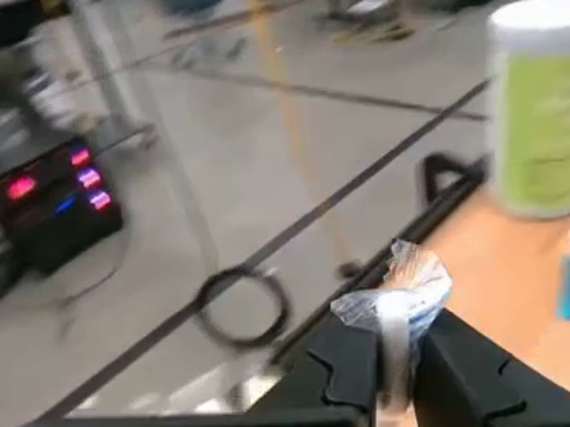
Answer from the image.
The surface at (x=59, y=60): more than 590cm from the lens or not?
no

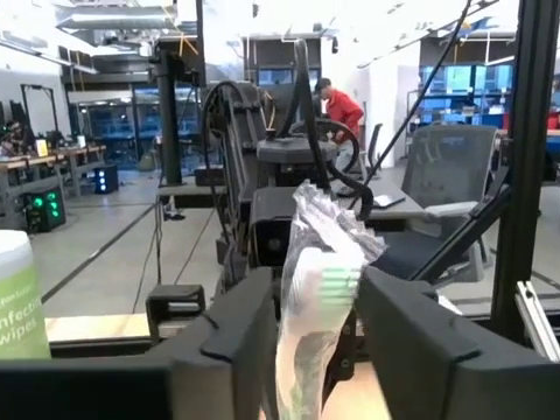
The surface at (x=19, y=274): more than 90cm from the lens or not?
no

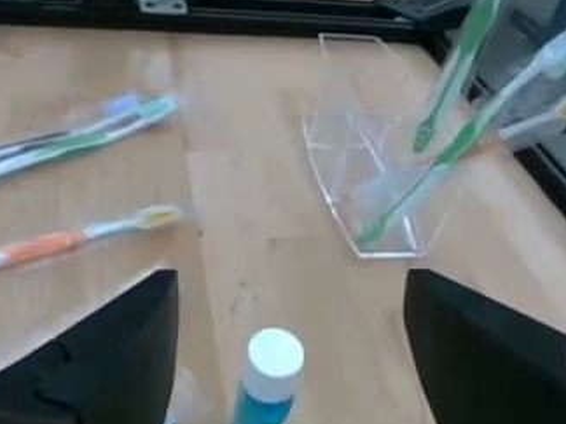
The surface at (x=320, y=65): more than 90cm from the lens or not?
no

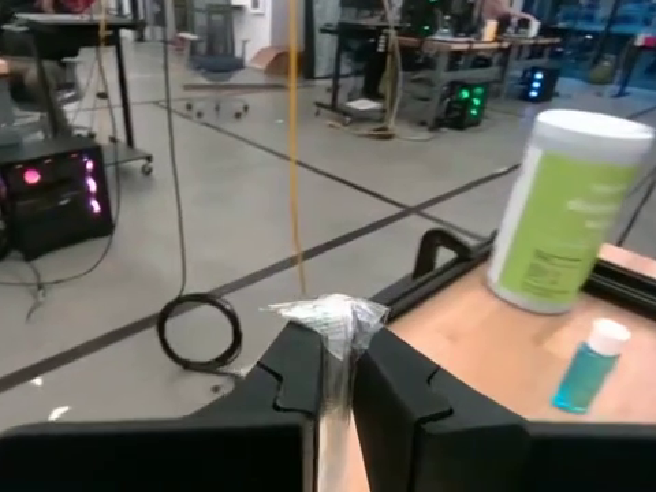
The surface at (x=233, y=134): more than 300cm from the lens or not?
yes

